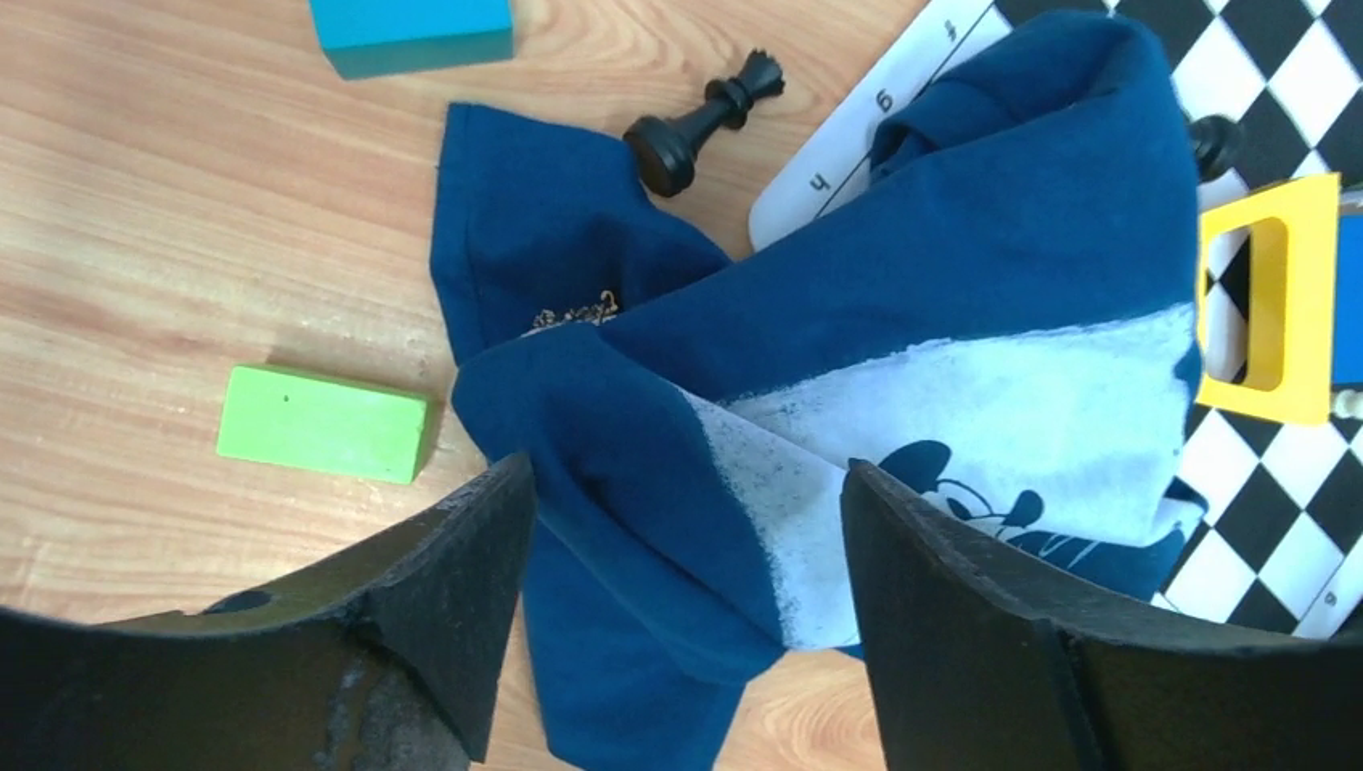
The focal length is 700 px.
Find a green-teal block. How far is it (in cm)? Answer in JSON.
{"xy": [304, 421], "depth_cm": 18.5}
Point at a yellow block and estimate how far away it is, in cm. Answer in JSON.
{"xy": [1289, 212], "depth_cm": 25.4}
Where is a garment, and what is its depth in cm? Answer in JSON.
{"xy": [949, 338], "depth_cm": 18.4}
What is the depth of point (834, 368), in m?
0.17
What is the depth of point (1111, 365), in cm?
20.0
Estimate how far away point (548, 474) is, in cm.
15.1
